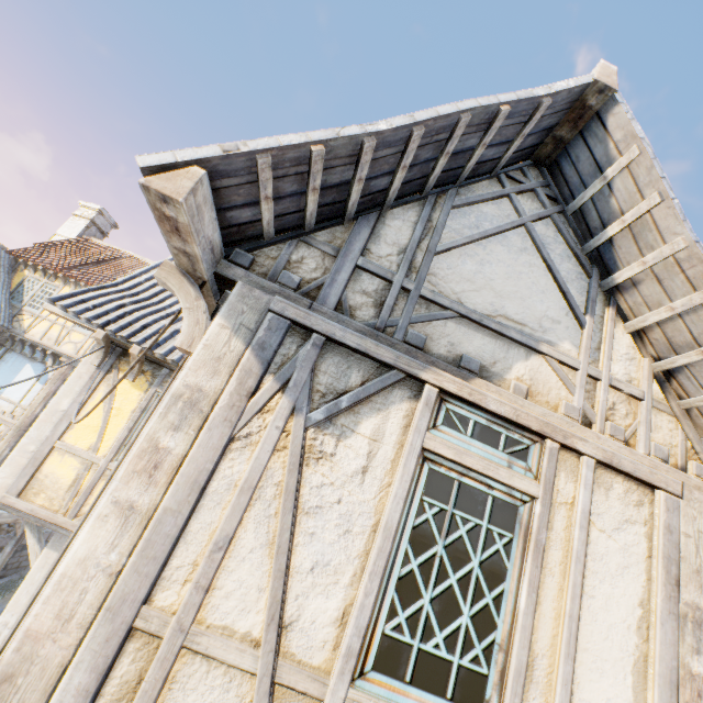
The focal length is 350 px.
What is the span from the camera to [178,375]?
248 centimetres

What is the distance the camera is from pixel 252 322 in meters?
2.46

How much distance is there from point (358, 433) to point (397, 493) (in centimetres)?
45

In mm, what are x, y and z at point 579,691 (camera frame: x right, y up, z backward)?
(1384, -2065, -2135)

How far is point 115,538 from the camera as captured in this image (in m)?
1.91

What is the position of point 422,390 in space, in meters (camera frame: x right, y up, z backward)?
(0.52, -0.28, -2.56)

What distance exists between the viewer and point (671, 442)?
3008mm

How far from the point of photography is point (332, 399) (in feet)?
7.88

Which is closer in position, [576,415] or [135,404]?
[576,415]

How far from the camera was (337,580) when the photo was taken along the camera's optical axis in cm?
206

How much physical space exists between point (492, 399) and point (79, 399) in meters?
6.76

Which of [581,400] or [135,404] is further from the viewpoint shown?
[135,404]

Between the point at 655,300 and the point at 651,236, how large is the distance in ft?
1.79

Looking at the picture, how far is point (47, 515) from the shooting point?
5.48 m

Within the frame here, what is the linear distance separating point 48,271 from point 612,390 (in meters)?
20.0

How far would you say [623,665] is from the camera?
2234 millimetres

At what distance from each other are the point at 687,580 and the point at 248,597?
3030 millimetres

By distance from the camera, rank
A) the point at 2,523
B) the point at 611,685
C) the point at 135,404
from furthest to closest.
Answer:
the point at 2,523 → the point at 135,404 → the point at 611,685

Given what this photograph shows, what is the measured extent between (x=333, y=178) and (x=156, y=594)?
2753mm

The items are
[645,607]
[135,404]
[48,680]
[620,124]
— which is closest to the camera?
[48,680]

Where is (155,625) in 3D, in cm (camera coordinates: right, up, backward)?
(-101, -140, -180)

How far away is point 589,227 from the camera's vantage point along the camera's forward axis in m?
3.46

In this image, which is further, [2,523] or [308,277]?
[2,523]
